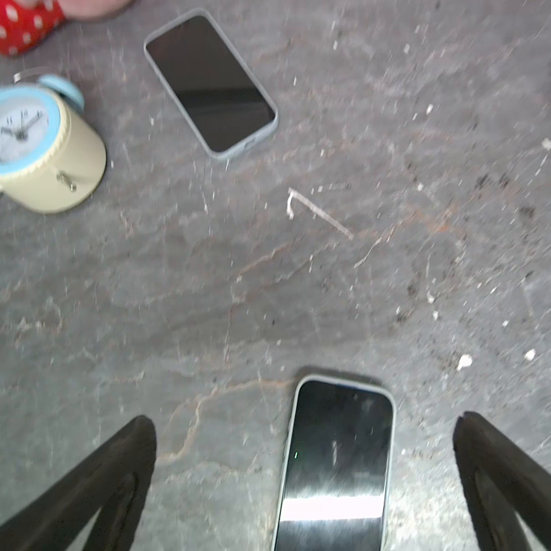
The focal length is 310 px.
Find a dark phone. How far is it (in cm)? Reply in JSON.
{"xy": [332, 503], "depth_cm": 21.6}
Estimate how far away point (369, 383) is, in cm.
23.7
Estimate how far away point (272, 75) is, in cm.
30.9
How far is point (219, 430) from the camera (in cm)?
23.0
